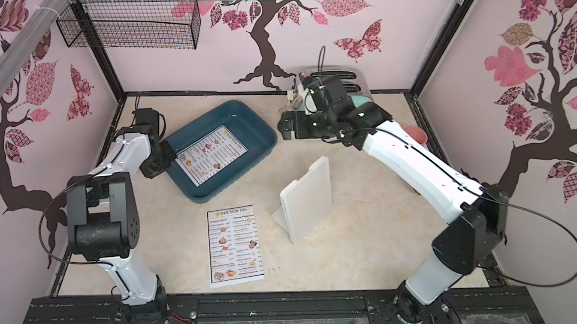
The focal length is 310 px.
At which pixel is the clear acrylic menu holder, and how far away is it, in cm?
(306, 202), 76.6 cm
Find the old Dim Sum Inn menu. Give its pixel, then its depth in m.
(234, 241), 0.871 m
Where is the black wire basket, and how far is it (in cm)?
(127, 15), 96.7 cm
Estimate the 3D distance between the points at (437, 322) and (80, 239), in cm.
79.3
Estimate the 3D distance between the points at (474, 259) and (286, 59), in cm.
87.9
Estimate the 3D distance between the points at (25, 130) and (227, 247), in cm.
59.3
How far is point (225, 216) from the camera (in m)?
0.916
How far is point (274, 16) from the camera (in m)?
1.044
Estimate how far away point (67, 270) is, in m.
0.819
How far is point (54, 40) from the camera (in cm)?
85.9
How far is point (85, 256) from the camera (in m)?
0.491
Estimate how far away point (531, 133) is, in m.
0.765
